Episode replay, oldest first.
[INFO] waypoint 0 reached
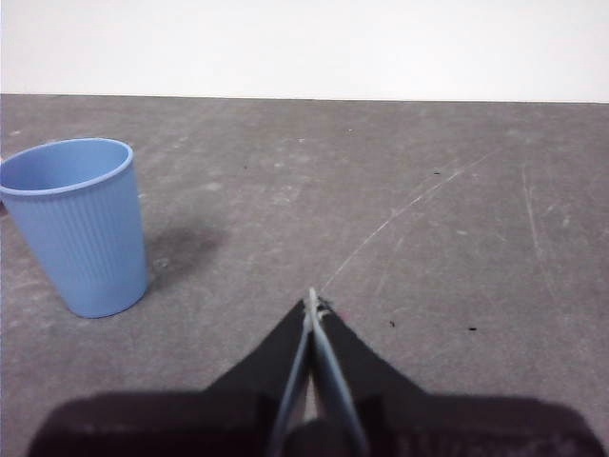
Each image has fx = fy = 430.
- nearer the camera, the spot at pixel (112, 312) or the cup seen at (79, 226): the cup seen at (79, 226)
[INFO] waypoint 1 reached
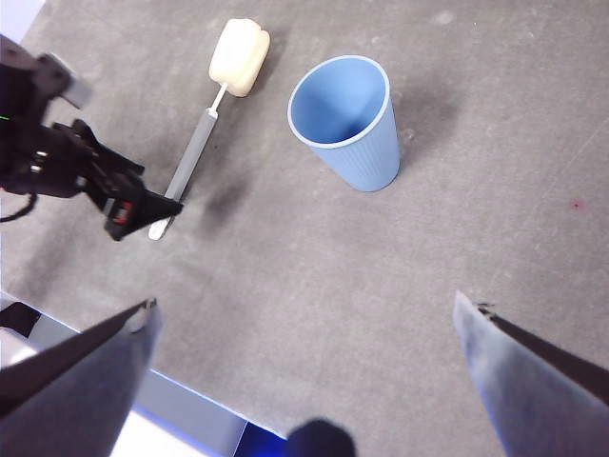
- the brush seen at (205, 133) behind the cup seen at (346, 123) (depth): 9.6 cm
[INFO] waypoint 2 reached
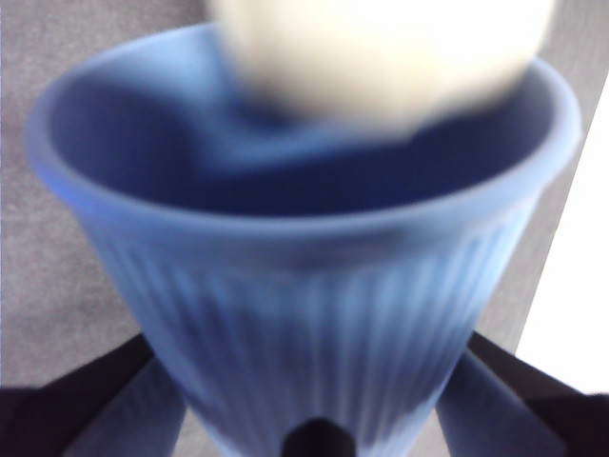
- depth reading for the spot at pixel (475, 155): 9.2 cm
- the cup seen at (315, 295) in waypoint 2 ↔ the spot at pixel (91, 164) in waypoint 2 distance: 5.1 cm
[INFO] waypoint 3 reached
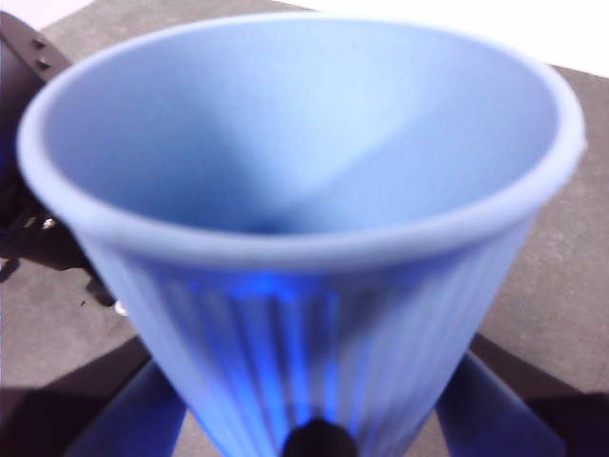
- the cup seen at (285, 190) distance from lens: 12.0 cm
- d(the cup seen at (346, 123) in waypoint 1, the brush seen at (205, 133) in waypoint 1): 18.6 cm
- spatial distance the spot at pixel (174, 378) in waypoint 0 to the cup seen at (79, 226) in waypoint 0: 10.7 cm
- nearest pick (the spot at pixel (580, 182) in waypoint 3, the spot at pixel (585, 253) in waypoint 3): the spot at pixel (585, 253) in waypoint 3
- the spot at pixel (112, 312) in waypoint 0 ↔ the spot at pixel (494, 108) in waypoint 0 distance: 61.2 cm
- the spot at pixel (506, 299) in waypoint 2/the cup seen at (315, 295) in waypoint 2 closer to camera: the cup seen at (315, 295) in waypoint 2
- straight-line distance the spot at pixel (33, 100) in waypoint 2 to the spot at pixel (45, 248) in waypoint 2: 5.5 cm
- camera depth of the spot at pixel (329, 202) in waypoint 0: 43.4 cm
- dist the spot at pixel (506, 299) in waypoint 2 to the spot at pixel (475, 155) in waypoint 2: 56.1 cm
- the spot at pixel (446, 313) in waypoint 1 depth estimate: 34.7 cm
